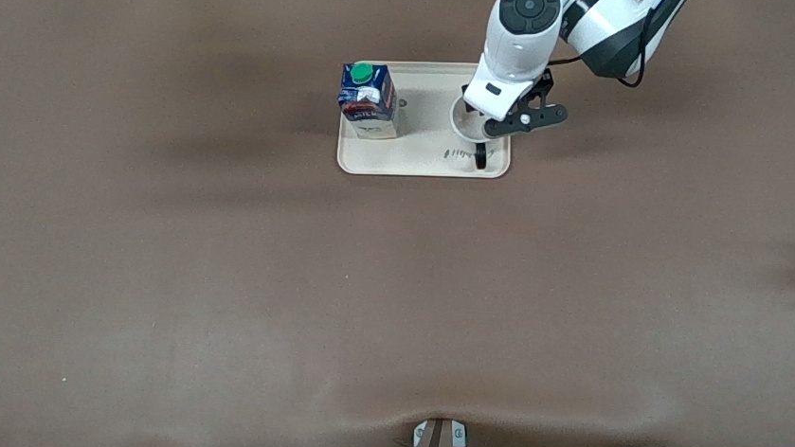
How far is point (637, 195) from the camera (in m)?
1.080
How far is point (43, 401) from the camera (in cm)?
98.2
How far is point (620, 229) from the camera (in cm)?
106.0
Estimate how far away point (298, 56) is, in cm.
119.1
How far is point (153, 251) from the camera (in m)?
1.067
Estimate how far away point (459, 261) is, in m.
1.049
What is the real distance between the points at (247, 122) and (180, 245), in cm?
24.4
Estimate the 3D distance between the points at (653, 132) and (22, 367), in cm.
112.8
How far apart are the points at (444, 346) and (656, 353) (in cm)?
33.5
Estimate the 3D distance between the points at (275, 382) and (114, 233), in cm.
38.4
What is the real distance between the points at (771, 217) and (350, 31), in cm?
82.3
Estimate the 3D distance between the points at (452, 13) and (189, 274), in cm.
67.0
